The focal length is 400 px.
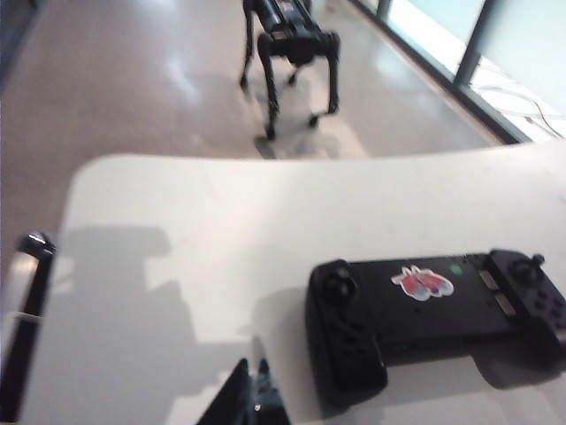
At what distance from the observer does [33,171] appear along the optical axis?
4.763ft

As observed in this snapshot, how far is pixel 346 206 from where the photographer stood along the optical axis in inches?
17.52

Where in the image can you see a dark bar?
(27, 309)

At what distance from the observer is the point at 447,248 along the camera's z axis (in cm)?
41.7

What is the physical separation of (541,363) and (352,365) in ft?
0.568

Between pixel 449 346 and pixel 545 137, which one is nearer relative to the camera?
pixel 449 346

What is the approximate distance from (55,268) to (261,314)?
0.584 ft

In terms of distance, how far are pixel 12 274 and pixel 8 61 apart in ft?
6.248

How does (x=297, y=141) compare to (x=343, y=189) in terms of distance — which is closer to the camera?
(x=343, y=189)

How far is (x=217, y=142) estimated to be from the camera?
1.717 metres

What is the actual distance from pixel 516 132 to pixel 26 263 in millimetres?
2020

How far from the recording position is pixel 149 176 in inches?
17.29

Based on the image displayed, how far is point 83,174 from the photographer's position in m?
0.428

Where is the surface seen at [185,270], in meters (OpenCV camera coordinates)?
(-0.093, 0.050, 0.355)

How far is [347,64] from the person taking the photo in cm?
245.8

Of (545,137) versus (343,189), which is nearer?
(343,189)

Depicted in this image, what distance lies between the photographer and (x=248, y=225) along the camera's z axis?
1.330 feet

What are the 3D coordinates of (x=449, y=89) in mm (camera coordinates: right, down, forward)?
(906, -703, 2298)
